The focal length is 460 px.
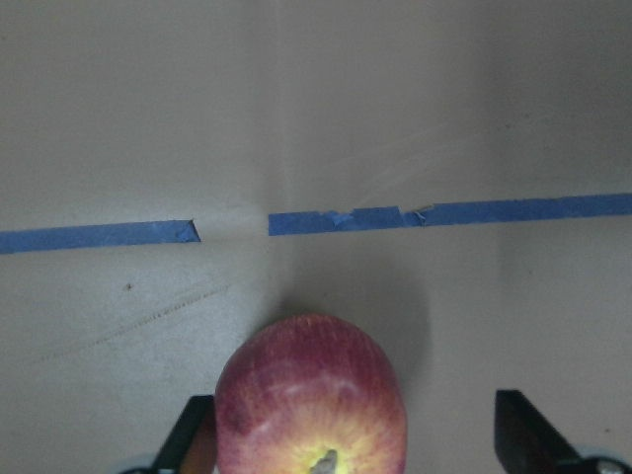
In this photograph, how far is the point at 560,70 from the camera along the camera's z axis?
20.4 cm

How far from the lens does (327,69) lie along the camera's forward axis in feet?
0.662

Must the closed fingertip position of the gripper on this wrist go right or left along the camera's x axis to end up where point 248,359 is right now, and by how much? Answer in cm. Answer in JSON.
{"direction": "left", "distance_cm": 3.7}

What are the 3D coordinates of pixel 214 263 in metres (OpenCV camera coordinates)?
(-0.047, 0.011, 0.210)

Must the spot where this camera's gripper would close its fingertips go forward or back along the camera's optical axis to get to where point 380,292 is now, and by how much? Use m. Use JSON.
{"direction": "forward", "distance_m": 0.052}

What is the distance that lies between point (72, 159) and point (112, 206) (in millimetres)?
27

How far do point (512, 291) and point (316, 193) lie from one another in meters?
0.102

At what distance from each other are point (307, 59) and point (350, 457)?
0.159 meters

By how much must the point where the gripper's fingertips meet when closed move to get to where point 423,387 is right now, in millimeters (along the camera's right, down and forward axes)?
(38, 13, 58)

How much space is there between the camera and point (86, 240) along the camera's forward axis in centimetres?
20.7

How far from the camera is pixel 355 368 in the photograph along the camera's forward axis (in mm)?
159

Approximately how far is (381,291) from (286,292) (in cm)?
4.4

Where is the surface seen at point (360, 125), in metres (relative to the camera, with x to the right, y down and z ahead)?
(0.019, -0.050, 0.205)

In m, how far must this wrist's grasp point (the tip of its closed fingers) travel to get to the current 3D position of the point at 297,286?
0.066

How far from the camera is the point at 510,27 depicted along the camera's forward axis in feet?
0.661

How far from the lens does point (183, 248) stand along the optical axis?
0.209 meters

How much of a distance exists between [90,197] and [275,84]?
0.097 m

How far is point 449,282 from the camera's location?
0.213m

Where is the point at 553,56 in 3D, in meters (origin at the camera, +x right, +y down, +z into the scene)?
(0.105, -0.081, 0.203)

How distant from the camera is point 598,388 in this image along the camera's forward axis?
221 mm

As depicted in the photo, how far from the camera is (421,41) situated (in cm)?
20.1

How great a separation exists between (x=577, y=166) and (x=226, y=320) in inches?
6.92
